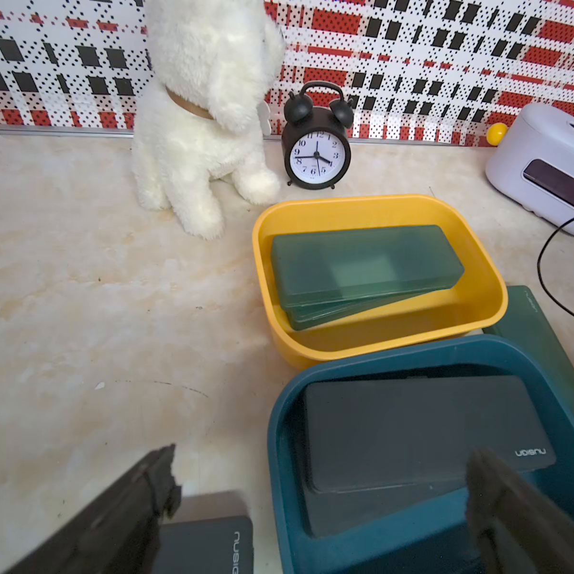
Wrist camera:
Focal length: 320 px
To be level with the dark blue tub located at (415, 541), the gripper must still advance 7.5 cm.
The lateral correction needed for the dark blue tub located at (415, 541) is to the right.
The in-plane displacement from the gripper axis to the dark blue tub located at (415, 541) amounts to 7.5 cm to the right and 18.9 cm down.
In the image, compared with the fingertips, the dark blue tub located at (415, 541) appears lower.
